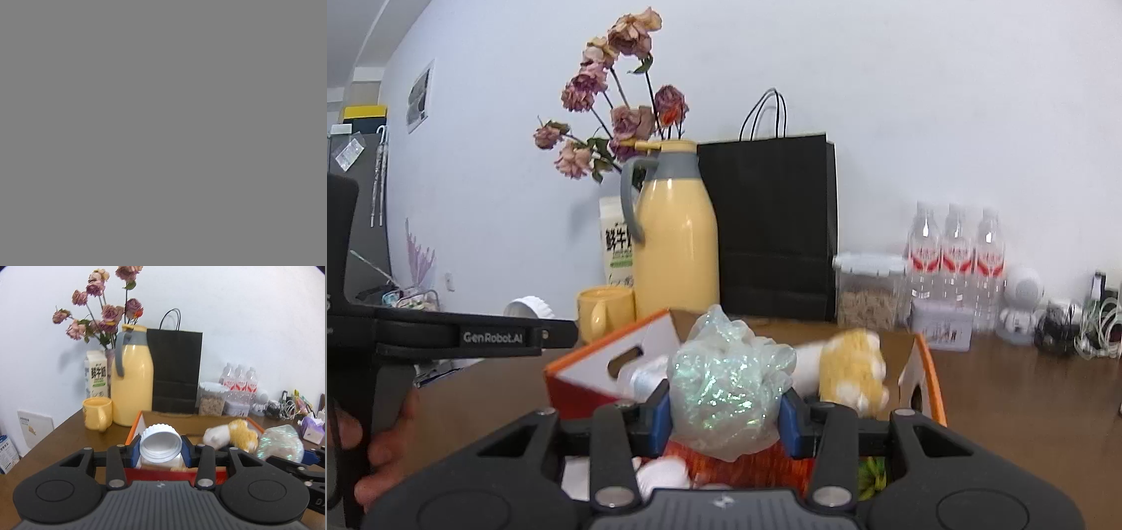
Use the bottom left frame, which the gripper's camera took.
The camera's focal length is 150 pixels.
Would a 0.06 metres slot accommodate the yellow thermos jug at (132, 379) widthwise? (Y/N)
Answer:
N
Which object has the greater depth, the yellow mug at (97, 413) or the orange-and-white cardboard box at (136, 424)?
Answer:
yellow mug
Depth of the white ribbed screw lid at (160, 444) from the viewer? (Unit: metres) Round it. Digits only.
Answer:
0.15
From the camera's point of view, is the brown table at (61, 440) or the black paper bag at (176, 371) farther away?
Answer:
black paper bag
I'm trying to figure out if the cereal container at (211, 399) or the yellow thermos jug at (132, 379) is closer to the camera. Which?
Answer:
yellow thermos jug
